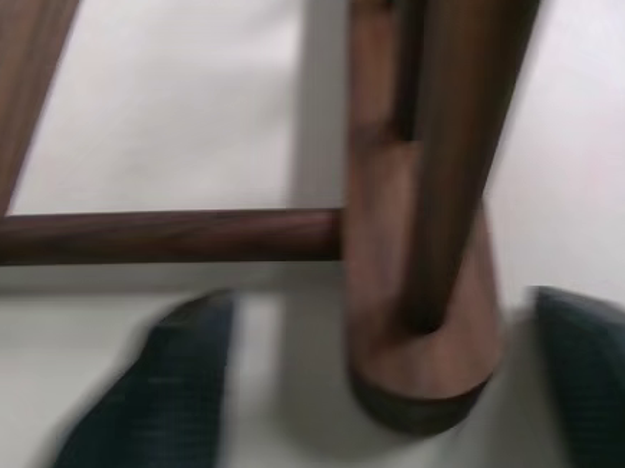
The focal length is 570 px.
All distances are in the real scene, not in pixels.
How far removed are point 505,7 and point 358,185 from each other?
0.053m

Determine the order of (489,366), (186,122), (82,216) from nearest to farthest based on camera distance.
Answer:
(489,366)
(82,216)
(186,122)

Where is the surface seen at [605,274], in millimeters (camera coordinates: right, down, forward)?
(55, 8, 105)

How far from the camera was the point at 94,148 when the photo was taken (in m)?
0.132

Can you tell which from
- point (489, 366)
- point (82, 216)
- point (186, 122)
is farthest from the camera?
point (186, 122)

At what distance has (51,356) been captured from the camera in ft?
0.337

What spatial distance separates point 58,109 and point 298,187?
0.210ft

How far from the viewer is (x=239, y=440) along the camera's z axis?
9.3cm

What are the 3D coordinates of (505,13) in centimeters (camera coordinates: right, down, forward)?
(1.6, -1.9, 4.8)

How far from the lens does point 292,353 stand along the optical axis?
100 mm

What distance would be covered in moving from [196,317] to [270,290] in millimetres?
21

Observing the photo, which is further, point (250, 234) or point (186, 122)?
point (186, 122)

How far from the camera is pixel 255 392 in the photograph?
97 millimetres

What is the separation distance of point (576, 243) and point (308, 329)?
0.055 m

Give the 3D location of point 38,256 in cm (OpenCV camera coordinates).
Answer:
(-4.9, 0.4, 10.2)

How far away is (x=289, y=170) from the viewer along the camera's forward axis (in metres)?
0.124

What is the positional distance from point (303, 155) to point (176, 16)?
0.063 meters

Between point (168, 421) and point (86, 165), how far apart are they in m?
0.078

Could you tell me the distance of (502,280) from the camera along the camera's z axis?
0.345ft

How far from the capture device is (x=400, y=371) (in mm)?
80

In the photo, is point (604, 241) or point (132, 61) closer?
point (604, 241)

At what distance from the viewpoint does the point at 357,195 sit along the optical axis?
0.098 m
